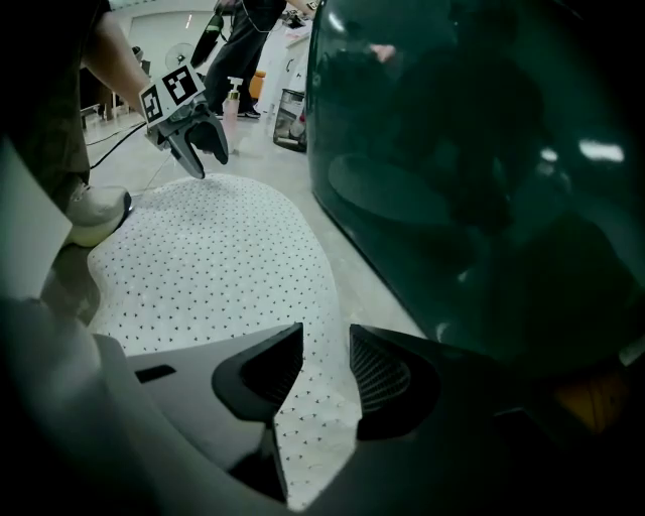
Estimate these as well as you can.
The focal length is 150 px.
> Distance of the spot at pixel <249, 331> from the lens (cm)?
16.3 cm
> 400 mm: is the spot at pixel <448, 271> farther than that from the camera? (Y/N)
N
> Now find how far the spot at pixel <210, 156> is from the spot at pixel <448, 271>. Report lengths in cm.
68.2 cm
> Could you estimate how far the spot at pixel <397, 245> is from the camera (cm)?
26.0 cm
